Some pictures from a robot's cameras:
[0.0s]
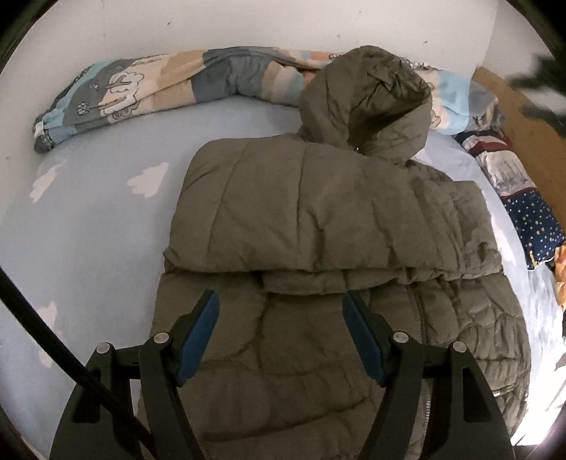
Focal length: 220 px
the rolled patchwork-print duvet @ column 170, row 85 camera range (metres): 0.389
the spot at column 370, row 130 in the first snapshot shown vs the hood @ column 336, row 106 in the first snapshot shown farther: spot at column 370, row 130 in the first snapshot shown
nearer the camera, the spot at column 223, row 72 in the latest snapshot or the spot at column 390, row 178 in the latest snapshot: spot at column 390, row 178 in the latest snapshot
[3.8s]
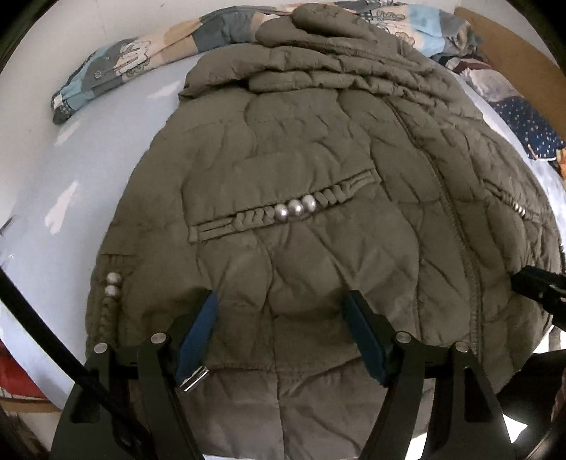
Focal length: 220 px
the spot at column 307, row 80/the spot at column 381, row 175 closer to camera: spot at column 381, row 175
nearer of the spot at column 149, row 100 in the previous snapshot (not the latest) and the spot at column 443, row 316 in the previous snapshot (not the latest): spot at column 443, row 316 in the previous snapshot (not the latest)
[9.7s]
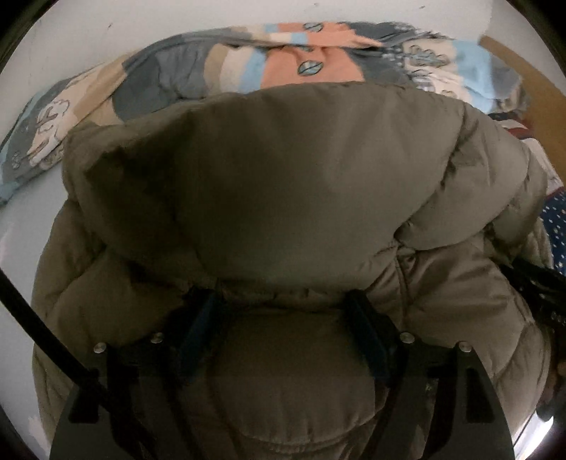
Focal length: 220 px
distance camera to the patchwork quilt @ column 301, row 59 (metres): 0.269
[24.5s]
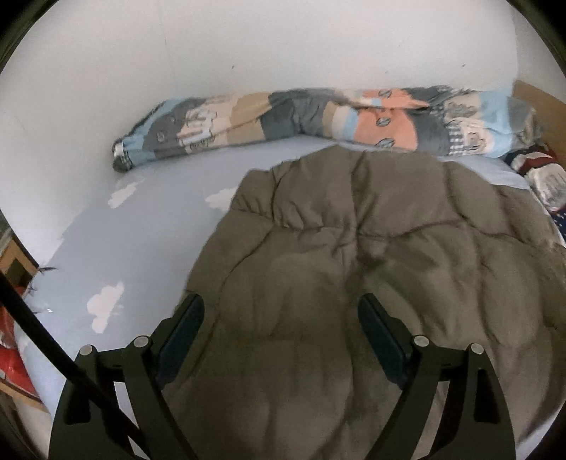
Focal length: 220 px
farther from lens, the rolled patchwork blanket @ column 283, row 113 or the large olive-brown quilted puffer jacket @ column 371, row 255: rolled patchwork blanket
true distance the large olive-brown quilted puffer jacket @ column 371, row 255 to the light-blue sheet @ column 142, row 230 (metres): 0.419
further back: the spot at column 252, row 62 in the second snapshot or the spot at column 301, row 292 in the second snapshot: spot at column 252, row 62 in the second snapshot
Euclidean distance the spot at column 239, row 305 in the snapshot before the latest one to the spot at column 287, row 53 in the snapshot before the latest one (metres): 0.382
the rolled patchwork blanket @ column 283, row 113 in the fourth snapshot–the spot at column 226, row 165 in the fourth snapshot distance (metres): 0.222
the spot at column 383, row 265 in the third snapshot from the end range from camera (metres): 0.110
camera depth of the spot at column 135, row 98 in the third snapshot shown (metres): 0.256
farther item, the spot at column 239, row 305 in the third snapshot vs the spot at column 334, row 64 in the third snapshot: spot at column 334, row 64 in the third snapshot
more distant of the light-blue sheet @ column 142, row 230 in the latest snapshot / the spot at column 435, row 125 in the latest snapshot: spot at column 435, row 125 in the latest snapshot
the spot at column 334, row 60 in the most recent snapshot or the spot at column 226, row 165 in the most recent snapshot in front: spot at column 226, row 165 in the most recent snapshot
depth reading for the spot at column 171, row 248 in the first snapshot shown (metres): 0.185
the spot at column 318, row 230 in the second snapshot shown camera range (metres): 0.126
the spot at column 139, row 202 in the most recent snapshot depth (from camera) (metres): 0.464
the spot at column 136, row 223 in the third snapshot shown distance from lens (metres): 0.082
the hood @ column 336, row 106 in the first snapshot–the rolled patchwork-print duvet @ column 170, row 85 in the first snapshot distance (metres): 0.404
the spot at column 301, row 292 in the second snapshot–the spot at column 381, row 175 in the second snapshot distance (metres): 0.099
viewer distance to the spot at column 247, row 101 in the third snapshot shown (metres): 0.071
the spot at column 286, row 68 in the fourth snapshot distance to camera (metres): 0.797
